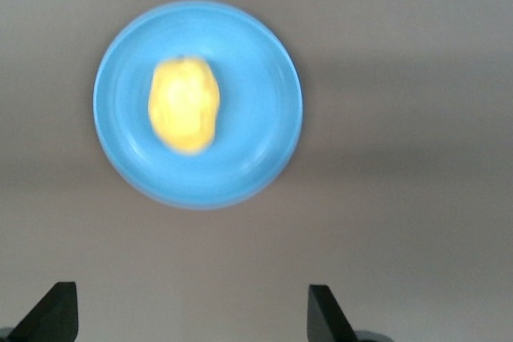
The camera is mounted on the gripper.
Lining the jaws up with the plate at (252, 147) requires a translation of 4.4cm right and 3.4cm up.
